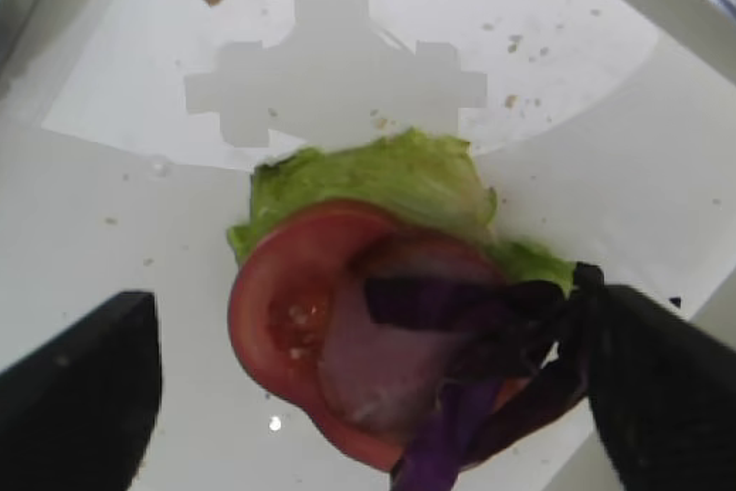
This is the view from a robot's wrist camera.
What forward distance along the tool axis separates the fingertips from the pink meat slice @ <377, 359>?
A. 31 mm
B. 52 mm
B

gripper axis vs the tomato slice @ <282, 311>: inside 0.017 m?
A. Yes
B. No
B

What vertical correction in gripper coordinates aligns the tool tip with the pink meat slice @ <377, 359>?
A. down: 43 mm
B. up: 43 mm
A

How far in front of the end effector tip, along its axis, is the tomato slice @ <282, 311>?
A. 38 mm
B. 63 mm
B

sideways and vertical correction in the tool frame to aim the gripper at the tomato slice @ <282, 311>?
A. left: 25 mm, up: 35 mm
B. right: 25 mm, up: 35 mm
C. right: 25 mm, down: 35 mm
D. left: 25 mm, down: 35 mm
D

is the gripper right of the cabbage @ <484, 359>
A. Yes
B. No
B

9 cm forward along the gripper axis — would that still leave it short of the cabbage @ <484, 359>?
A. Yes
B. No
B

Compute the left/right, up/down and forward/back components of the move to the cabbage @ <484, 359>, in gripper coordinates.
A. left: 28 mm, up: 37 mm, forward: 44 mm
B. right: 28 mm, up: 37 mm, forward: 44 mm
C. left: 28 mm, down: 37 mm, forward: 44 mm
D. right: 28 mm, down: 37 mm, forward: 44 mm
D

